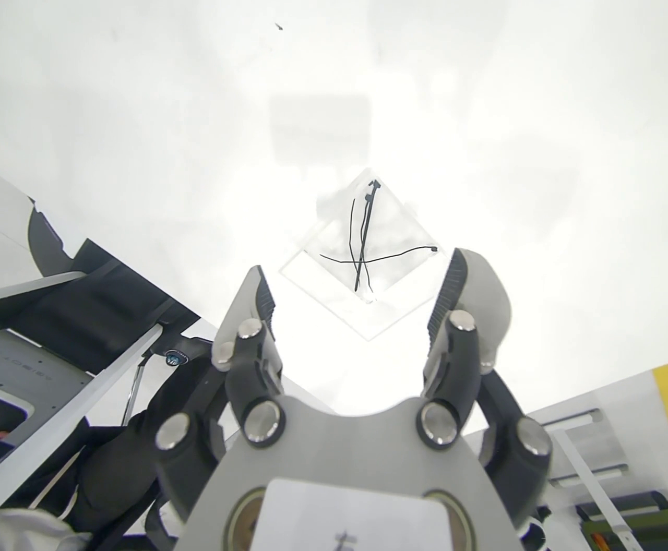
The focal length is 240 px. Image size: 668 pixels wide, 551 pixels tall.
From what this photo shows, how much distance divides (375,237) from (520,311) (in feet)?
0.510

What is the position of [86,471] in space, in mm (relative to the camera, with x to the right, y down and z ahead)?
(-711, 567, 606)

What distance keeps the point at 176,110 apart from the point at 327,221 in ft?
0.409

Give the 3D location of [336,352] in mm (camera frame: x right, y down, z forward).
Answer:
(-20, 104, 254)

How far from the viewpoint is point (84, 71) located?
148 millimetres

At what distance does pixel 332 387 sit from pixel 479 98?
1.013 ft

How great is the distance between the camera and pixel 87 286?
507mm

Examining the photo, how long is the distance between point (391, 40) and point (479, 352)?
169 millimetres

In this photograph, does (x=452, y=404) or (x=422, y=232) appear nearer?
(x=452, y=404)

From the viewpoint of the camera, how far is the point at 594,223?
17.6 centimetres

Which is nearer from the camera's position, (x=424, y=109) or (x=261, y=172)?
(x=424, y=109)

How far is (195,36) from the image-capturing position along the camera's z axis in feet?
0.455

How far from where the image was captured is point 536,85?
0.141 metres

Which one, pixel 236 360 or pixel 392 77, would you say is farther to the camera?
pixel 392 77

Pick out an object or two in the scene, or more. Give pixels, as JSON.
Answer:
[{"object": "clear tray", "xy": [376, 320]}]

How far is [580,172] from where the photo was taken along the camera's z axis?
16.1 cm

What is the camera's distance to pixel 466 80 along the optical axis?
5.57 inches

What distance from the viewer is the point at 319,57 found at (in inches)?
5.52
